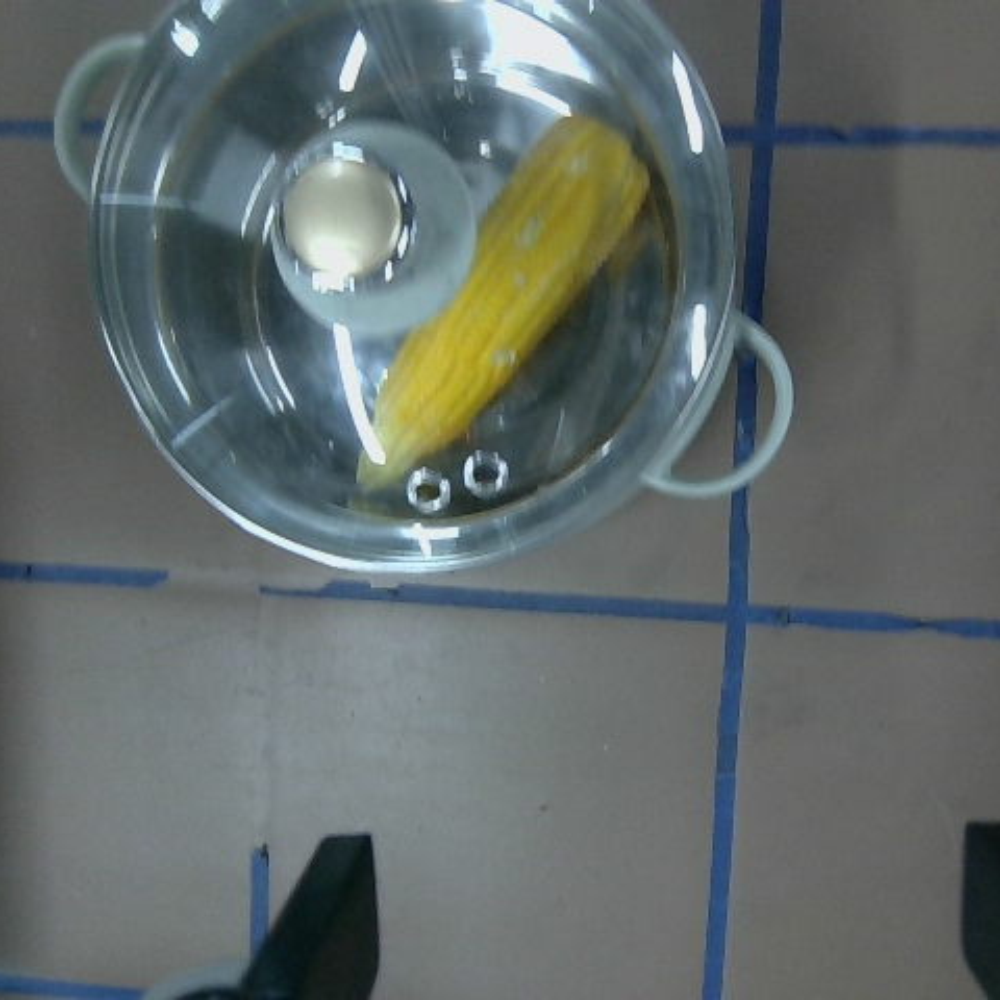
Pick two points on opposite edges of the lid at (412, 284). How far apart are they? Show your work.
Real span ≈ 23.8 cm
Endpoints: (98, 284), (730, 284)
Span in the image = 730 - 98 = 632 px
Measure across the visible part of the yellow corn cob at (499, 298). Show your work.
Real span ≈ 18.0 cm
Endpoints: (363, 484), (618, 137)
Span in the image = sqrt((618 - 363)^2 + (484 - 137)^2) = 431 px
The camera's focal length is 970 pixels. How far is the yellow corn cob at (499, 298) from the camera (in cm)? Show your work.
Distance from the camera = focal length * real span / span in the image = 970 * 18.0 / 431 = 40.5 cm
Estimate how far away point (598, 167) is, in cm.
38.8
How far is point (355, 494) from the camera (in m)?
0.400
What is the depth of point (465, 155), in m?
0.446
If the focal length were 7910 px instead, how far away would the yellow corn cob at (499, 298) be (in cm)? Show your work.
Distance from the camera = focal length * real span / span in the image = 7910 * 18.0 / 431 = 330.3 cm
